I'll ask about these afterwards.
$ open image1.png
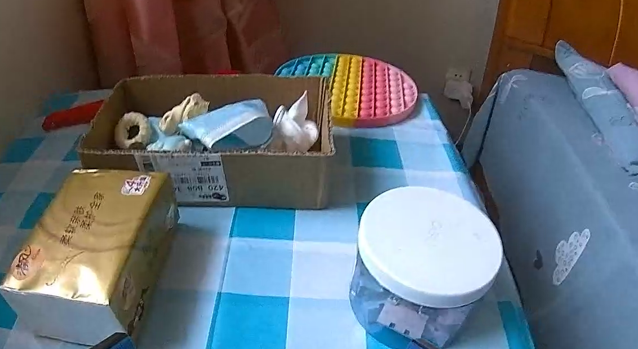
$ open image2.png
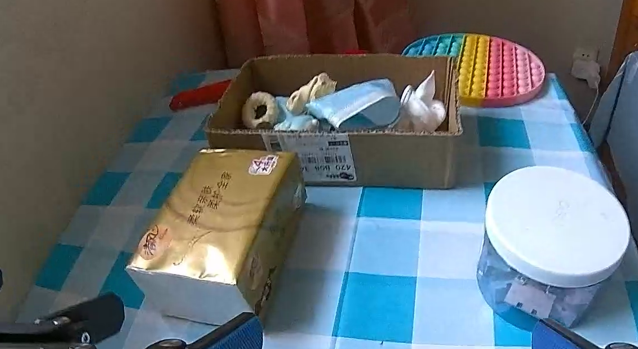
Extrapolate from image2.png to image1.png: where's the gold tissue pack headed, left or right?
Left
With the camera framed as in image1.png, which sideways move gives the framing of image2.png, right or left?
Left
